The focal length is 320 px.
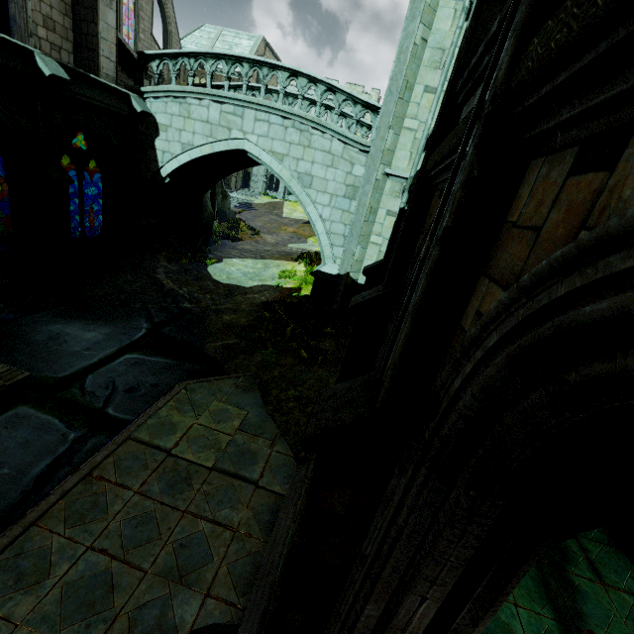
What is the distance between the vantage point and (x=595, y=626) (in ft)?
14.1

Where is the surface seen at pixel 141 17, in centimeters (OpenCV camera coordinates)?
(-1704, -2904, 3072)

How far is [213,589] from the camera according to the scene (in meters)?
3.83

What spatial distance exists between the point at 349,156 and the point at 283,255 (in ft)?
33.2

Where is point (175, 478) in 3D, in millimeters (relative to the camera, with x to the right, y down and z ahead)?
(-2247, 2579, 5047)

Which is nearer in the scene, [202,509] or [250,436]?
[202,509]

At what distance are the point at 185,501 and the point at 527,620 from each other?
4.91m

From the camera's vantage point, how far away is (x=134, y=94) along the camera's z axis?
11.0 m

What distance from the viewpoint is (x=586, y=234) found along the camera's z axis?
3.18 ft

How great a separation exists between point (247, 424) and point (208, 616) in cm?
310

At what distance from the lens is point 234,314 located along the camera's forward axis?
11.5m

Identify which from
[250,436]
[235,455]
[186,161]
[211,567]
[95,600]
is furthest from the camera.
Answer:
[186,161]

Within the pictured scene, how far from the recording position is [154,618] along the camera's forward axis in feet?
11.4

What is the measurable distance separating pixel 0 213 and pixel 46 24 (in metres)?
8.79

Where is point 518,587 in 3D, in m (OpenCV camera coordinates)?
(2.87, 3.85, 4.51)

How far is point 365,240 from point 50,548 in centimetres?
1043

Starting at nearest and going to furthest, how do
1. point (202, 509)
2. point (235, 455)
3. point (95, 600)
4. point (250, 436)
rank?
point (95, 600) < point (202, 509) < point (235, 455) < point (250, 436)

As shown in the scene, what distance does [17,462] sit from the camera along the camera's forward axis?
16.3ft

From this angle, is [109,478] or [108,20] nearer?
[109,478]

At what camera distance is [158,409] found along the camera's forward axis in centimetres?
624

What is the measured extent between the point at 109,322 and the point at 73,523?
653cm

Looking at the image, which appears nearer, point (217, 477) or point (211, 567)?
point (211, 567)

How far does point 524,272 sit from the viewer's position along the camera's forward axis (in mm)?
1309
